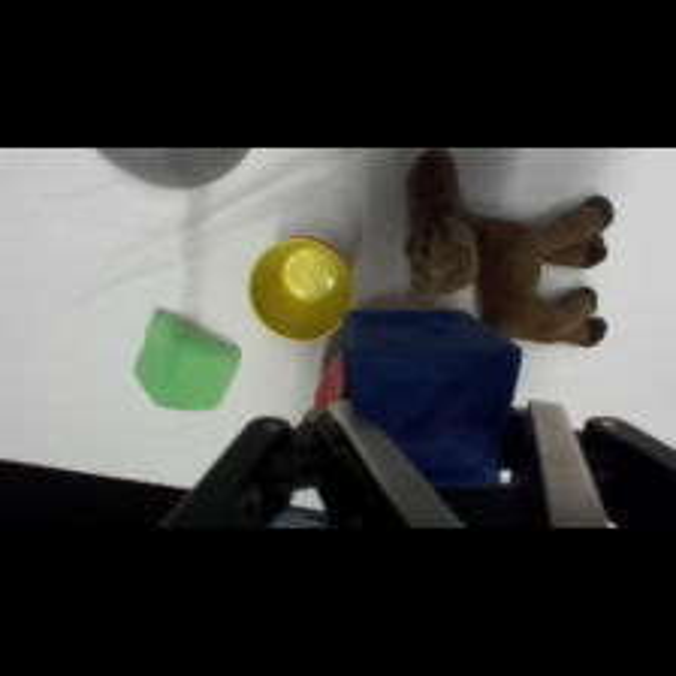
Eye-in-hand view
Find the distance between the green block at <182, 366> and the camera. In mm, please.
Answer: Seen from the camera, the green block at <182, 366> lies at a depth of 354 mm.
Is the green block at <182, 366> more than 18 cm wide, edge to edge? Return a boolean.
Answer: False
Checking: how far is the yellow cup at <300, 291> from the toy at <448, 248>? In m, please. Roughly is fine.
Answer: In the real scene, the yellow cup at <300, 291> and the toy at <448, 248> are separated by 0.14 m, point to point.
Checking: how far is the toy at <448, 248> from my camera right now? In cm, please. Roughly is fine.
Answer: Measured from the camera, the toy at <448, 248> is 30 cm away.
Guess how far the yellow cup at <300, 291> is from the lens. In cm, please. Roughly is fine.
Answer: From the lens, the yellow cup at <300, 291> is about 36 cm away.
